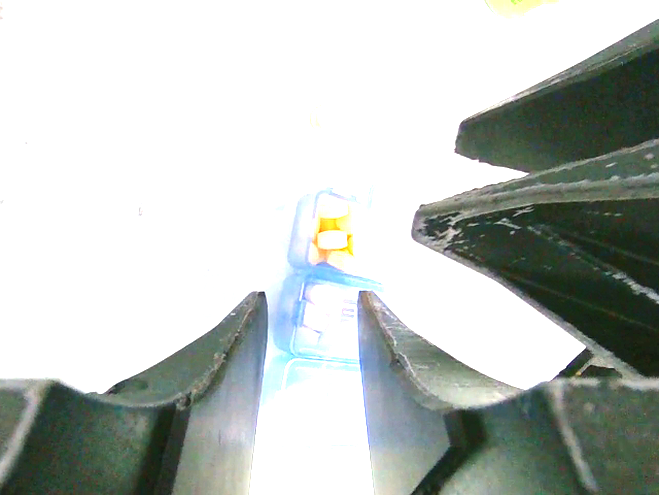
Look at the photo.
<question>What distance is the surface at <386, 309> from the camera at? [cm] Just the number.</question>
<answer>12.7</answer>
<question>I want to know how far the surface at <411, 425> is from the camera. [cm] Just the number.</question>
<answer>6.5</answer>
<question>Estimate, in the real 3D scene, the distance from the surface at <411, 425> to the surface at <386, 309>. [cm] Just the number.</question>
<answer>6.3</answer>
